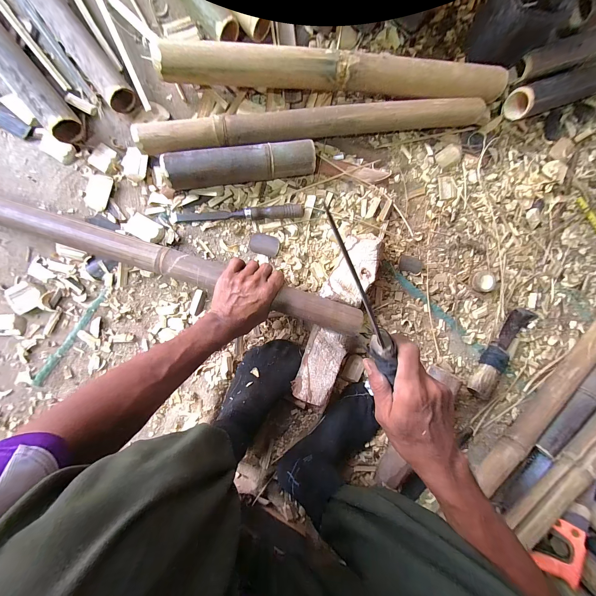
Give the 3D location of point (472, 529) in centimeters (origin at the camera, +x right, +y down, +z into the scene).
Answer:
(17.8, 23.6, 25.8)

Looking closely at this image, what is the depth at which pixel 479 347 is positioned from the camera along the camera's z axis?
571 mm

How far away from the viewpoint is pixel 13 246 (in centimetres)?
44.9

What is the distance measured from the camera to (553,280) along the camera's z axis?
579 millimetres

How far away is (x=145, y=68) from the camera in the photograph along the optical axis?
463 millimetres

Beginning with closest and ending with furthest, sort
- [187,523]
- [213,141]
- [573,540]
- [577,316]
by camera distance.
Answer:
1. [187,523]
2. [213,141]
3. [573,540]
4. [577,316]

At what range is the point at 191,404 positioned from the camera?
0.487 m

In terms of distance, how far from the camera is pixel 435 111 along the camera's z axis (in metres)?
0.484

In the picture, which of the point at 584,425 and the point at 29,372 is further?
the point at 584,425

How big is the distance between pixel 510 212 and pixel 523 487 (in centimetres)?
60.7

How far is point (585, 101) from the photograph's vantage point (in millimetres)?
559

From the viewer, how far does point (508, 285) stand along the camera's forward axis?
22.32 inches

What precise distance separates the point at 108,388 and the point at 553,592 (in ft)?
1.613

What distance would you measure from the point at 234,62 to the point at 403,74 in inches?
12.15

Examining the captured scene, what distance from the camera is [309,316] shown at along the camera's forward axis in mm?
436

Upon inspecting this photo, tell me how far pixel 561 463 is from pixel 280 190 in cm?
78.7

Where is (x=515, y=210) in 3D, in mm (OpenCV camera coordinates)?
(477, -191, 554)

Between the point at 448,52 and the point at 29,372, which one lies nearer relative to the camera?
the point at 29,372

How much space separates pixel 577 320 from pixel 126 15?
1.117 meters

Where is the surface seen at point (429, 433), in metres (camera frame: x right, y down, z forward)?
(0.141, 0.145, 0.271)

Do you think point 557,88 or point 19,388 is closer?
point 19,388

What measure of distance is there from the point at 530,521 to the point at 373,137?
81.6 cm

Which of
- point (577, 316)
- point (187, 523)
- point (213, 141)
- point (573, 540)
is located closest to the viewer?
point (187, 523)
